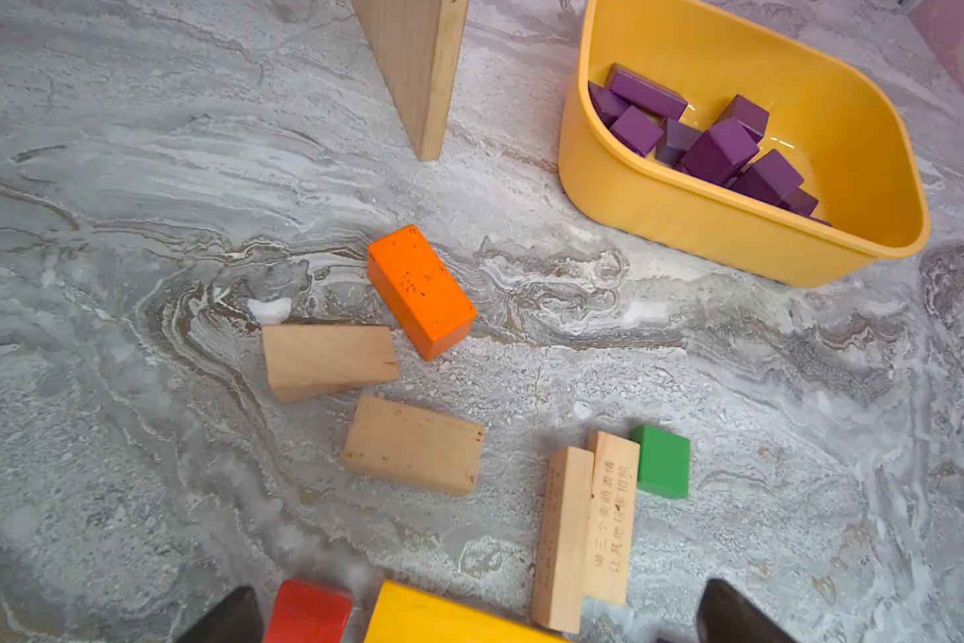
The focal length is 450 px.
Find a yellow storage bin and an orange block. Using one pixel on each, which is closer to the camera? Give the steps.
Yellow storage bin: at (838, 129), depth ≈ 35.1 cm
Orange block: at (427, 300), depth ≈ 22.6 cm
Compare the depths: 22.6 < 35.1
Answer: orange block
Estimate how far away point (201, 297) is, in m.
0.229
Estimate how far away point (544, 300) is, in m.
0.277
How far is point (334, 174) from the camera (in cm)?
27.4
